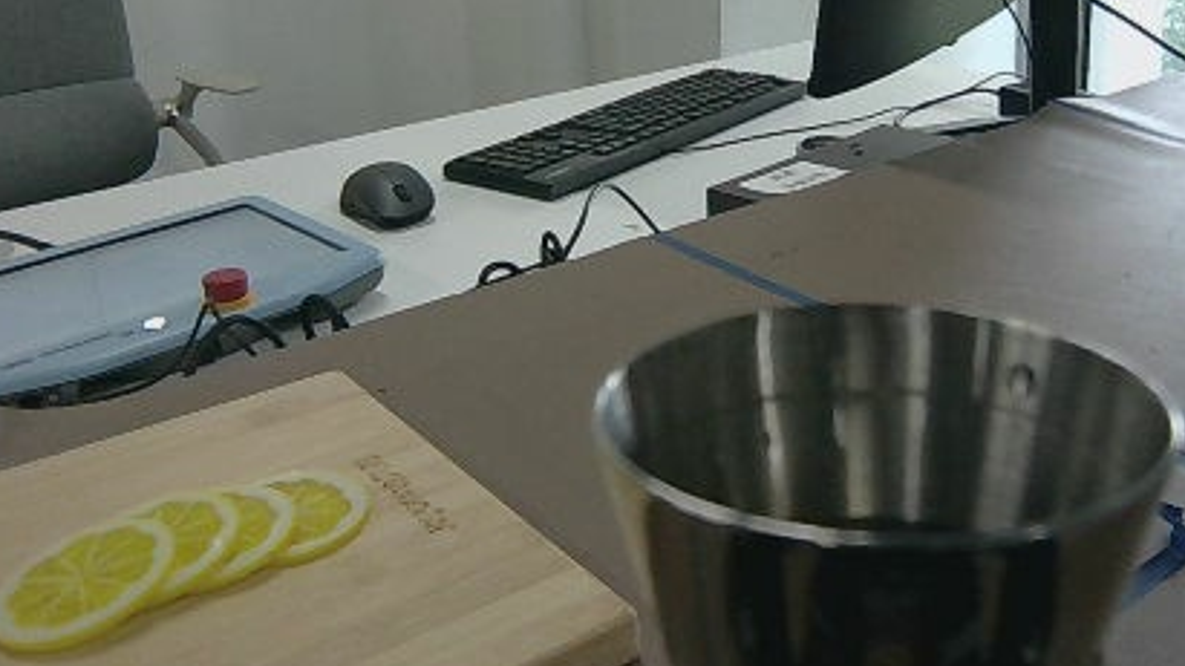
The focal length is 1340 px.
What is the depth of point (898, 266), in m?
0.757
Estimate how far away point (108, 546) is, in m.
0.453
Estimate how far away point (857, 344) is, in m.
0.190
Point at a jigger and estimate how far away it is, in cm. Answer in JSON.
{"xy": [883, 505], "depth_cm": 19.1}
